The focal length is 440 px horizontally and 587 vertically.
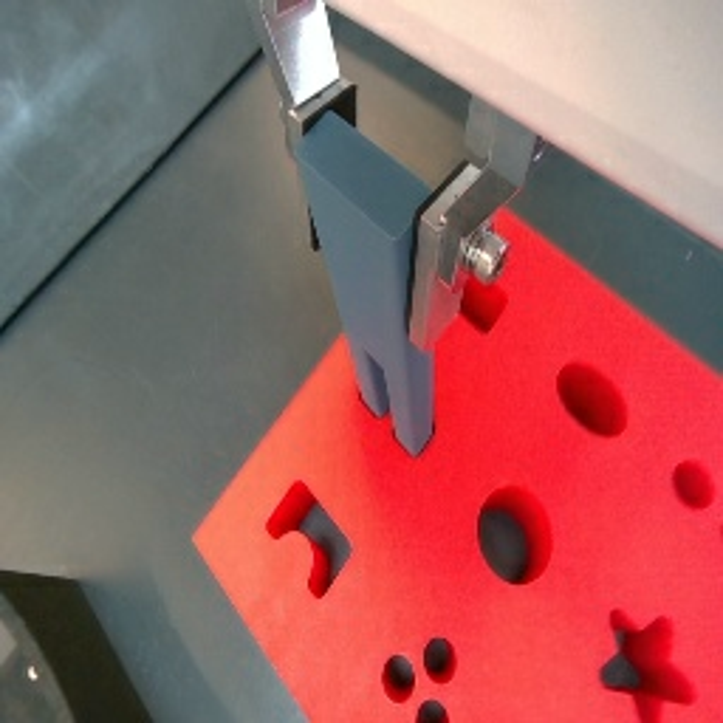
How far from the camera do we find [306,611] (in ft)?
0.70

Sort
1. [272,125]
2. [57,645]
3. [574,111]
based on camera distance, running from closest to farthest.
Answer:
[574,111] < [57,645] < [272,125]

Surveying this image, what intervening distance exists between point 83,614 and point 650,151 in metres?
0.32

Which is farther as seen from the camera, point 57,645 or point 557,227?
point 557,227

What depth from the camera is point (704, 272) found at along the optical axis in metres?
0.29

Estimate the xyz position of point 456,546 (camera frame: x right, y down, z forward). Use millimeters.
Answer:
(50, 68, 214)

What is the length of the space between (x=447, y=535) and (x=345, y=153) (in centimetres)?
15.3

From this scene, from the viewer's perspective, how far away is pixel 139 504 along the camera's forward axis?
29.3 centimetres

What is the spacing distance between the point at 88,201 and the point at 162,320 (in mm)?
111

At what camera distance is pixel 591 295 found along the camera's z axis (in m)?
0.25

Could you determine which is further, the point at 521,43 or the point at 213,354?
the point at 213,354

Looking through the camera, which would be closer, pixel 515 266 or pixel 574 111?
pixel 574 111

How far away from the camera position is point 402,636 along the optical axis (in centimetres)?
20.5

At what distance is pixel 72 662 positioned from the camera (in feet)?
0.75

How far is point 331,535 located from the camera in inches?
10.63

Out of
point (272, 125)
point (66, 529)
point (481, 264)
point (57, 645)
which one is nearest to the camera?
point (481, 264)

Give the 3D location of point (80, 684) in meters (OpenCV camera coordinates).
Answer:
(-0.140, 0.125, 0.224)

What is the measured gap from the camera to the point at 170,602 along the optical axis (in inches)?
10.70

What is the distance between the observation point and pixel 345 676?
0.20 metres

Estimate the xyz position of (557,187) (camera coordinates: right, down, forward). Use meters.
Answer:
(0.154, -0.098, 0.330)

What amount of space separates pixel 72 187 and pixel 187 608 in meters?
0.27

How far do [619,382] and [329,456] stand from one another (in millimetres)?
156

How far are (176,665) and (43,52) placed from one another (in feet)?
1.17
